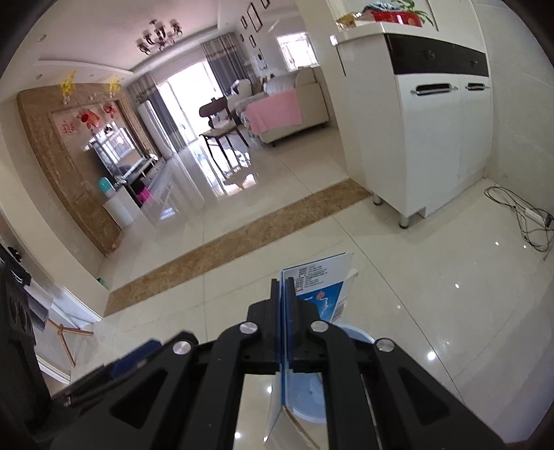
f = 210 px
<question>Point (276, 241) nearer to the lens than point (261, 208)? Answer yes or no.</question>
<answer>Yes.</answer>
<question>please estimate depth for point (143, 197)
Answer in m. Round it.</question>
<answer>Roughly 2.69m.</answer>
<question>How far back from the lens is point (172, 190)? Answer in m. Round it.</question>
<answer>Roughly 2.52m.</answer>
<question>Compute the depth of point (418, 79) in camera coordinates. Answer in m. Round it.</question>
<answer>Roughly 0.46m.</answer>
